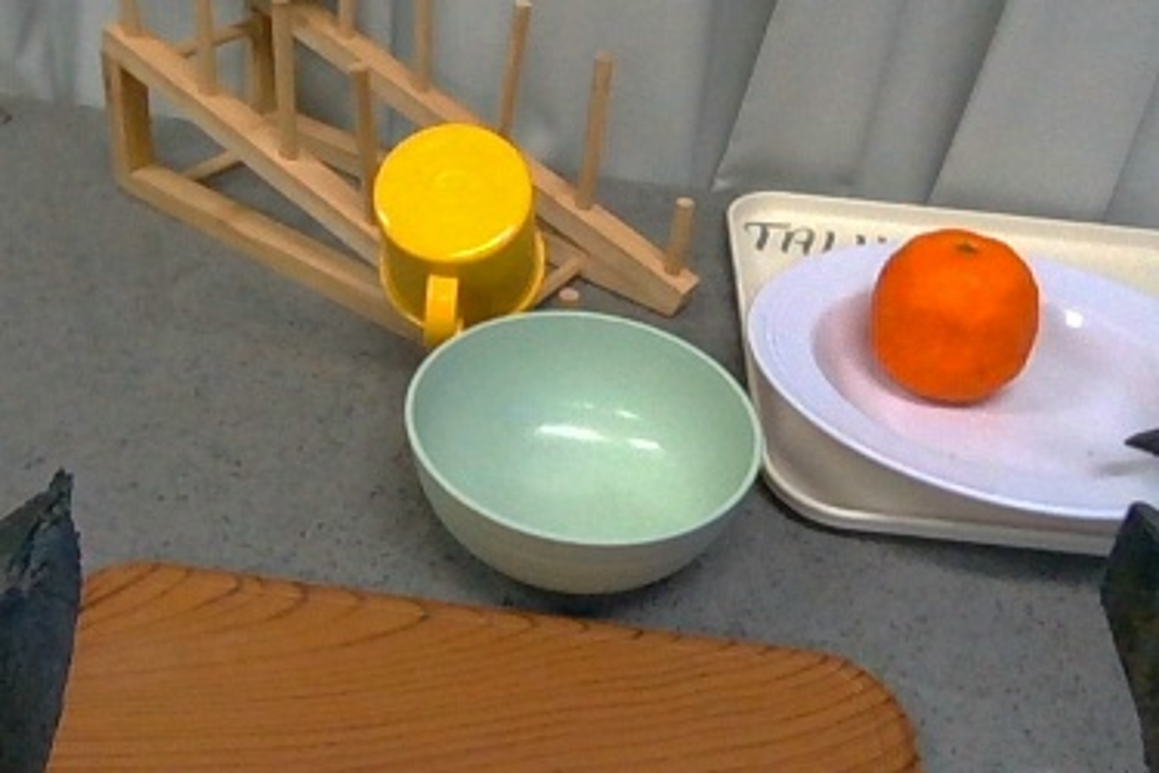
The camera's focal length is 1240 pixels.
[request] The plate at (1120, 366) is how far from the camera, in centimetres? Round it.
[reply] 62
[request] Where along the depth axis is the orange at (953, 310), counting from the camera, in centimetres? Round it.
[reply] 55
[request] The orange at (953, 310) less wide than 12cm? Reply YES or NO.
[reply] YES
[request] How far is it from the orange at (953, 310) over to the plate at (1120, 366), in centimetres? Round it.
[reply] 14
